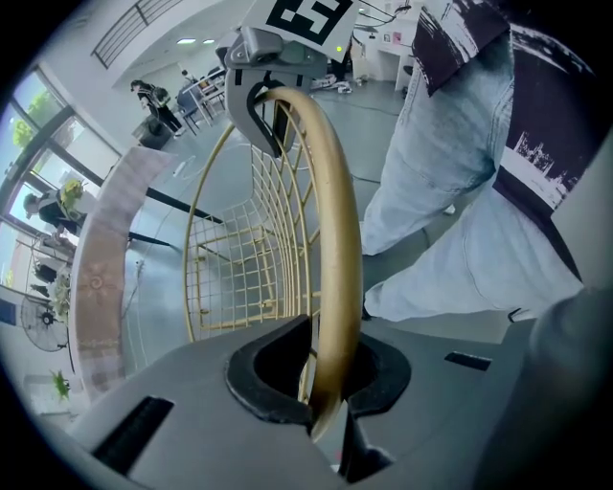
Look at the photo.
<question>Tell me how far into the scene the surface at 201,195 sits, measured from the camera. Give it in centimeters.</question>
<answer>119.7</answer>
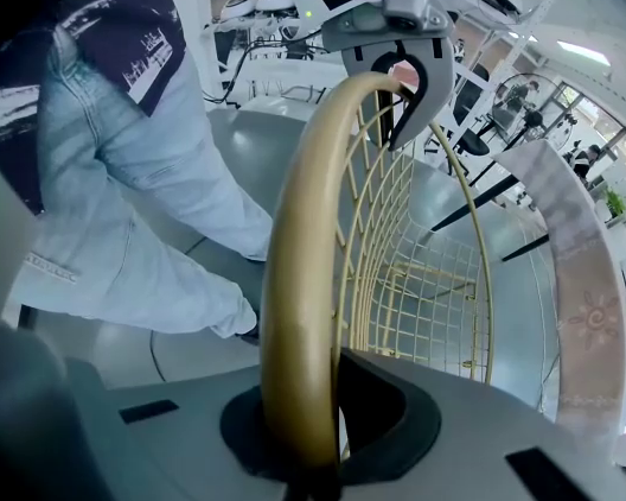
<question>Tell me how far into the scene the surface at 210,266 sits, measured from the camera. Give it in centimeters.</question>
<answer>83.1</answer>
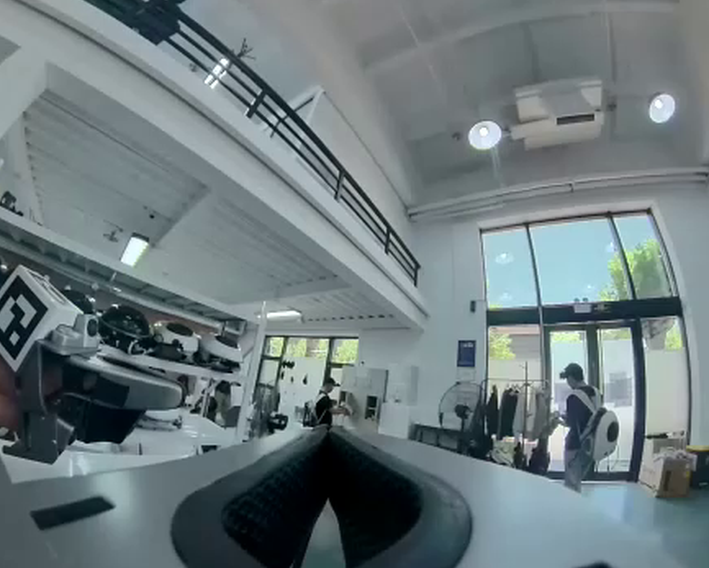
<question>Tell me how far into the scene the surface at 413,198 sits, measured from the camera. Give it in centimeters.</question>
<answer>554.7</answer>
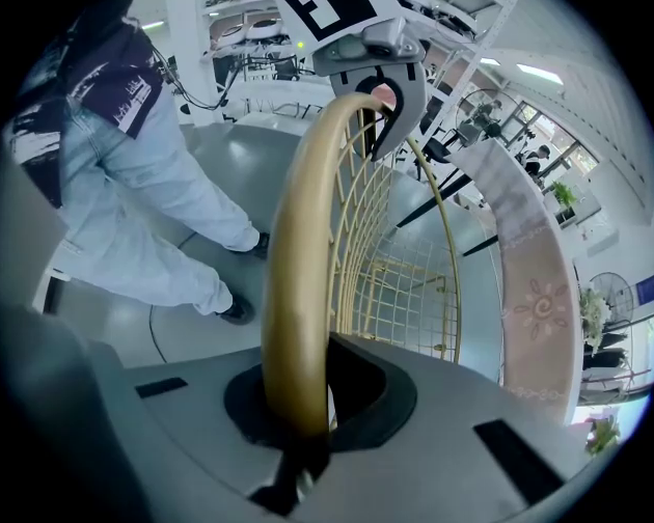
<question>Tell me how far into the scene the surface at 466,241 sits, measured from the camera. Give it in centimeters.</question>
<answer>118.8</answer>
